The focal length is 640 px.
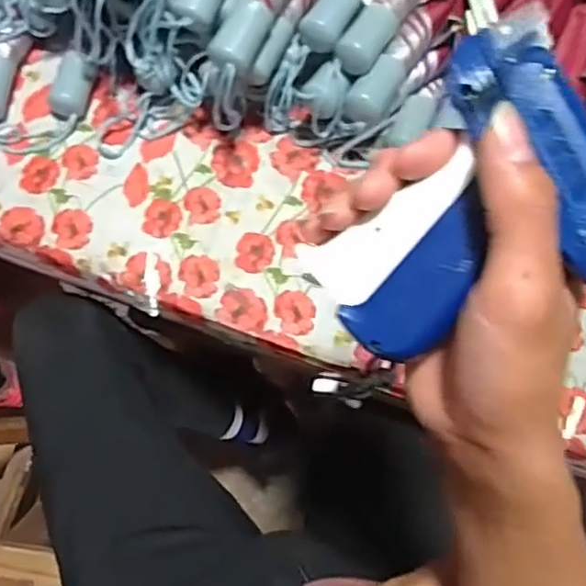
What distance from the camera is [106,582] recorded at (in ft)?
1.665

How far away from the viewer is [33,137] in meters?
0.625

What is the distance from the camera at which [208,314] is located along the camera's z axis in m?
0.590

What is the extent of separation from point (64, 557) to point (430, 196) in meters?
0.462

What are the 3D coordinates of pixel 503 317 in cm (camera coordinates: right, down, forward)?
(7.2, 0.8, 22.6)

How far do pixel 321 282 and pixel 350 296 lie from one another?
0.052 ft

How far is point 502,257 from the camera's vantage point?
22.7 centimetres

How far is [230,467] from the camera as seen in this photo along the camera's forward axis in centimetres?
128.4

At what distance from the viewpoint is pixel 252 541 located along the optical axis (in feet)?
1.780

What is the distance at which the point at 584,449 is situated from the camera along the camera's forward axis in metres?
0.579

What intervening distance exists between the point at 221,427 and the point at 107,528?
0.382 metres

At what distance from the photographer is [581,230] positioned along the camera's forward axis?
0.762ft

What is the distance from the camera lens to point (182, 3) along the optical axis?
53.6 cm

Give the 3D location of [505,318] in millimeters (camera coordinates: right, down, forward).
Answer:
(72, 9, 226)

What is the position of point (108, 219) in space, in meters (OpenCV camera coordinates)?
(-0.182, -0.071, 0.607)

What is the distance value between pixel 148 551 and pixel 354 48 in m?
0.465
